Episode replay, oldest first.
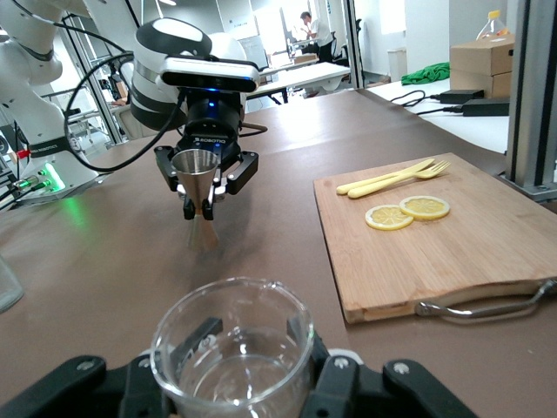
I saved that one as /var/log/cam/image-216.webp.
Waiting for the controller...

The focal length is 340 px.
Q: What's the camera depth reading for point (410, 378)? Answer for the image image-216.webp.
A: It's 97 millimeters away.
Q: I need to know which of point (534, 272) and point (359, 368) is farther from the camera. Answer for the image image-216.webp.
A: Point (534, 272) lies farther out.
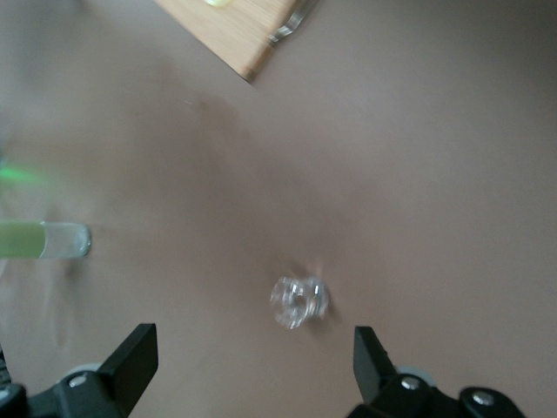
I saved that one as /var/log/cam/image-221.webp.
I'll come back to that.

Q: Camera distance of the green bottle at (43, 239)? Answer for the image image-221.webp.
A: Approximately 617 millimeters.
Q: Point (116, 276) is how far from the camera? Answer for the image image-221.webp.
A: Roughly 629 millimeters.
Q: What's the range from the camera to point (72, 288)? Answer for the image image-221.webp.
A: It's 708 millimeters away.
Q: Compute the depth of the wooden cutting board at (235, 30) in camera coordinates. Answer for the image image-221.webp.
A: The depth is 495 millimeters.
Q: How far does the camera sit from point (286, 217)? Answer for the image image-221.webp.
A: 444 millimeters.
